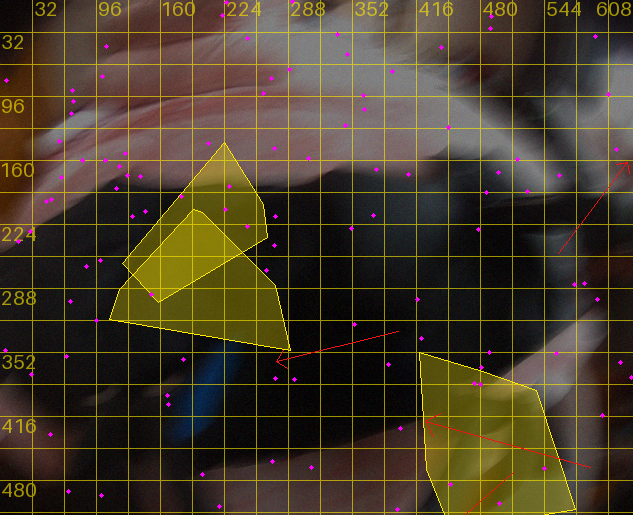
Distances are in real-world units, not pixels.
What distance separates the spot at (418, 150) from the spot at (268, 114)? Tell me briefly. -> It comes to 23.8 centimetres.
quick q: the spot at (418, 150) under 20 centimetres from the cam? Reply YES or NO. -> NO
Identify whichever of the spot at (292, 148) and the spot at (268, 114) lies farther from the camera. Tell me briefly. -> The spot at (268, 114) is more distant.
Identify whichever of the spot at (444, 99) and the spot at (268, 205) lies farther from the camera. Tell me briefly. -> I think the spot at (444, 99).
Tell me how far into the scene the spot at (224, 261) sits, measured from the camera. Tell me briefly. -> Around 14.0 centimetres.
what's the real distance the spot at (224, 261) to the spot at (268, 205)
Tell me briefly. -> Straight line: 4.9 centimetres.
